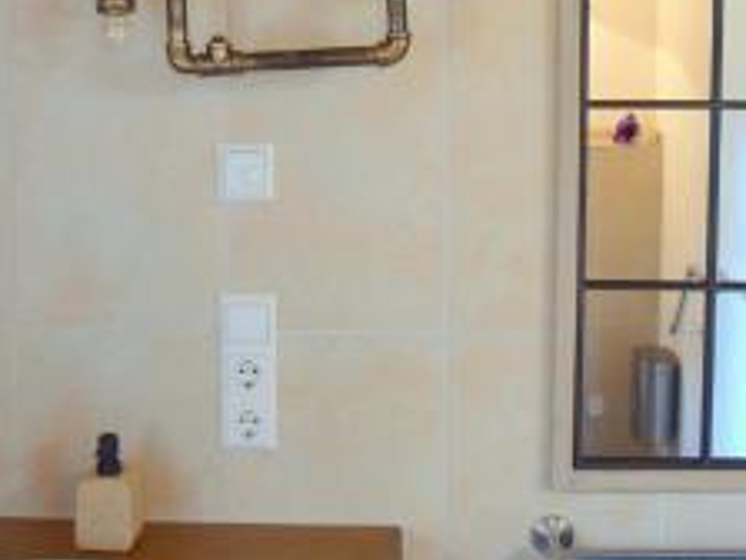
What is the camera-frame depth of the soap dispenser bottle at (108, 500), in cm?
140.1
